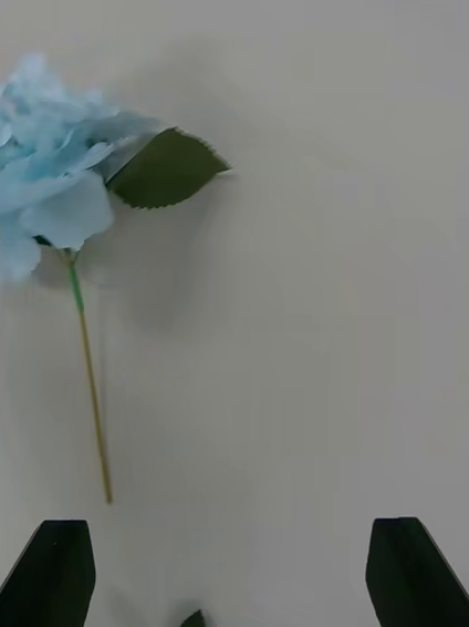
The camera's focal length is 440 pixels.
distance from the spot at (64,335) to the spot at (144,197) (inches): 5.1
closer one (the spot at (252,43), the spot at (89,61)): spot at (252,43)
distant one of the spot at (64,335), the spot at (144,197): spot at (64,335)
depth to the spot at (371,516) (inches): 9.5
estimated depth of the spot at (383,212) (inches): 9.4
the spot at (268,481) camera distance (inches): 10.5
